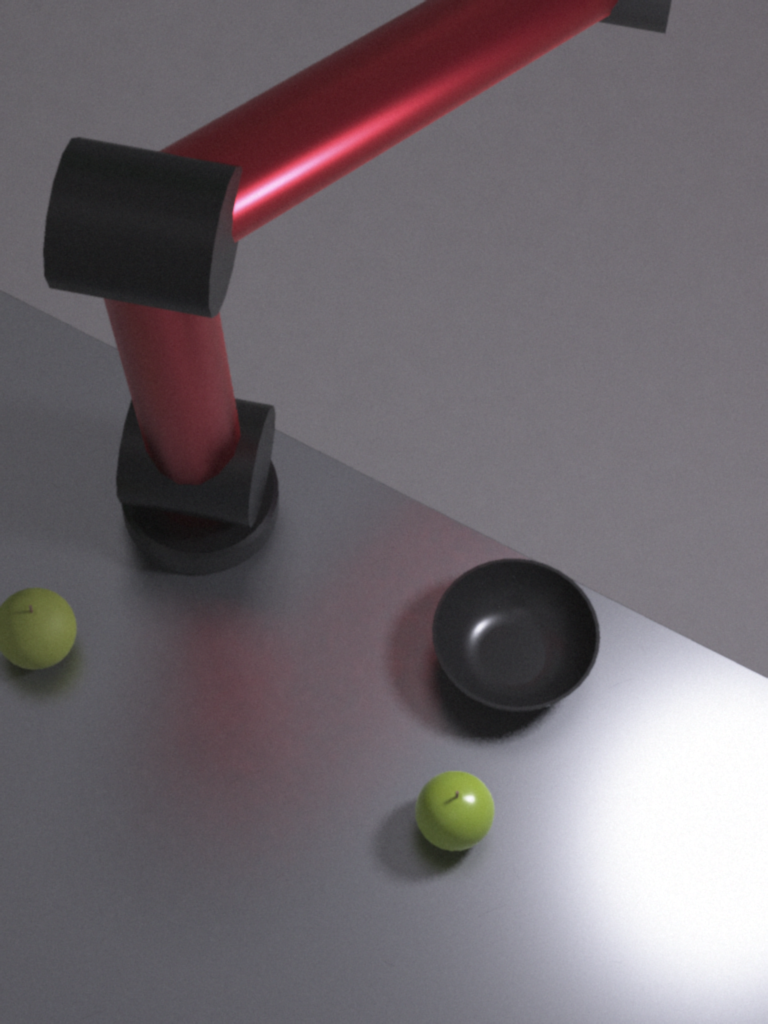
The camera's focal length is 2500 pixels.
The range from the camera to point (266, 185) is 1.68m.
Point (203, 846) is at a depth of 2.01m.
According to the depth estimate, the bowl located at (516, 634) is 2.10m from the camera.
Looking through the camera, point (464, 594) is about 2.09m away.
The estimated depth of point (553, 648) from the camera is 2.09m.
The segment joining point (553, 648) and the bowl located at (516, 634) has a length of 0.03m.
